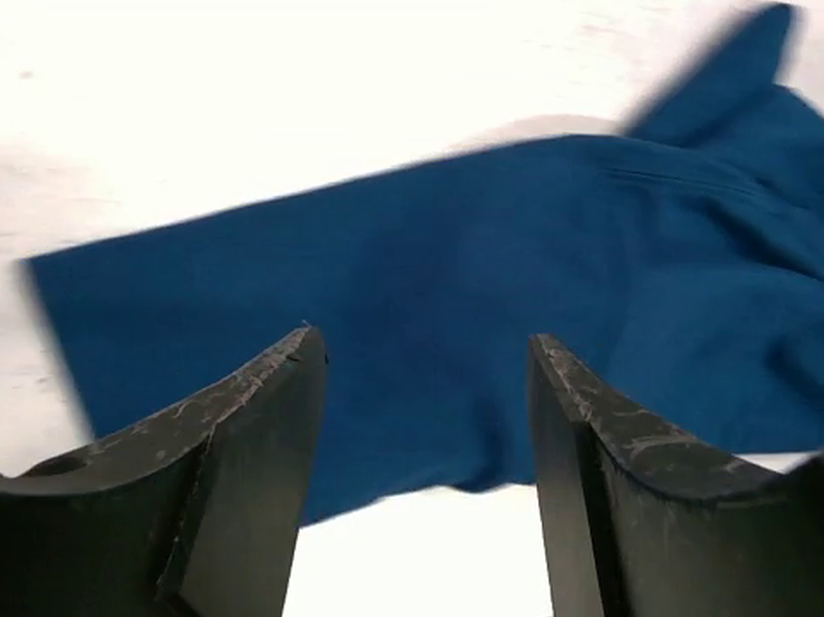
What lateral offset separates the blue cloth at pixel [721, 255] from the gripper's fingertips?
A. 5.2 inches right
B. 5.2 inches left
A
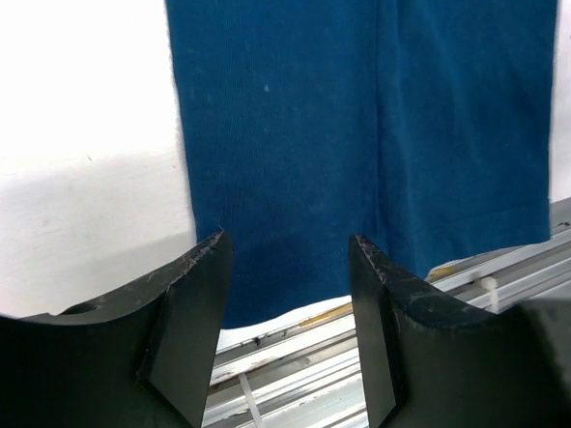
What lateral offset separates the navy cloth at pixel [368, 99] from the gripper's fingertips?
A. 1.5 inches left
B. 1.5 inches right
B
